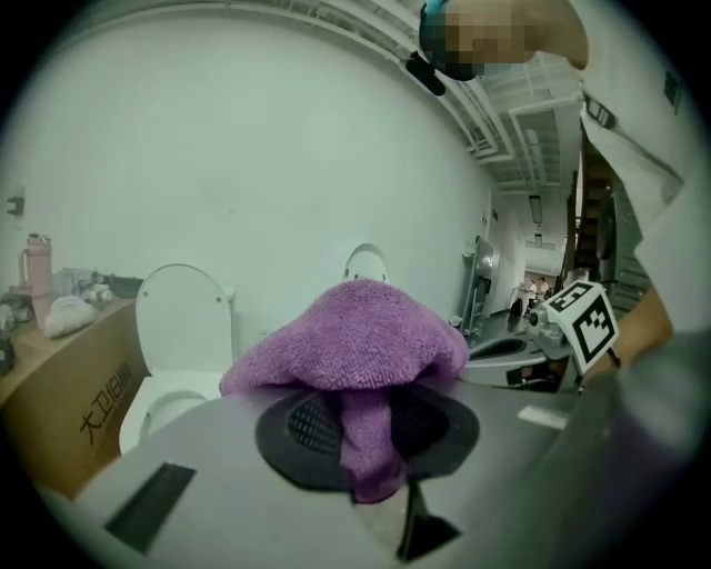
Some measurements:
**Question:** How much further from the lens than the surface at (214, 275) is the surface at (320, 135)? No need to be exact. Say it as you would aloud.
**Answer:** One hundred five millimetres.

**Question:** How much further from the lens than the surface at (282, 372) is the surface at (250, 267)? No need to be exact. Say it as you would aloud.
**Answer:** Six hundred fifty-six millimetres.

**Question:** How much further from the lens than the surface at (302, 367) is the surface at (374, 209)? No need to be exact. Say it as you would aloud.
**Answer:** Nine hundred forty-nine millimetres.

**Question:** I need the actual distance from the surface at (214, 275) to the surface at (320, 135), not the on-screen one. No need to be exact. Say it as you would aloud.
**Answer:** Nine hundred fifteen millimetres.

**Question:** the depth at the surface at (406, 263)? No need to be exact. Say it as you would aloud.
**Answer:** One thousand two hundred forty millimetres.

